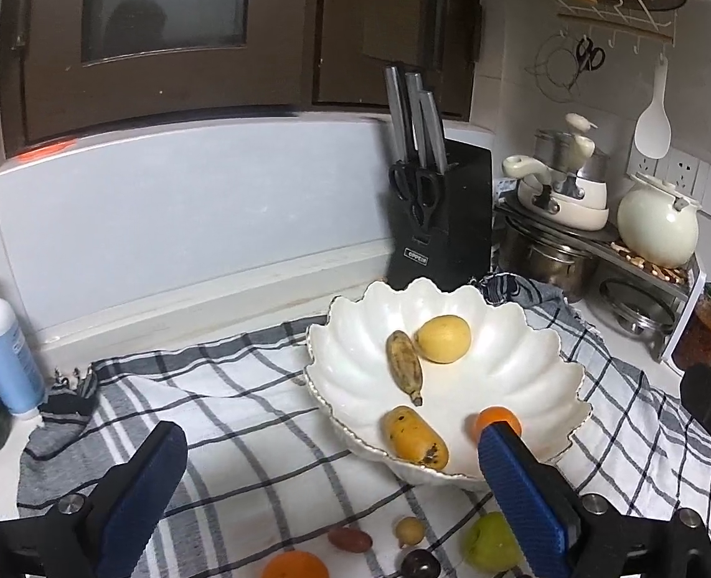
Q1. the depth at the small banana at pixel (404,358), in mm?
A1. 398 mm

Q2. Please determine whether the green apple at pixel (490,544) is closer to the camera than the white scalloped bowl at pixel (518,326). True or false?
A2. True

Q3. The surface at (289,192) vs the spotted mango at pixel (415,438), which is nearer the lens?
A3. The spotted mango at pixel (415,438)

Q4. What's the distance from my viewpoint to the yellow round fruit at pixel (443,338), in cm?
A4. 41.2 cm

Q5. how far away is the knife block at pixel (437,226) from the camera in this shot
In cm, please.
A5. 50.5 cm

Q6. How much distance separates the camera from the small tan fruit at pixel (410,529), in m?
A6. 0.243 m

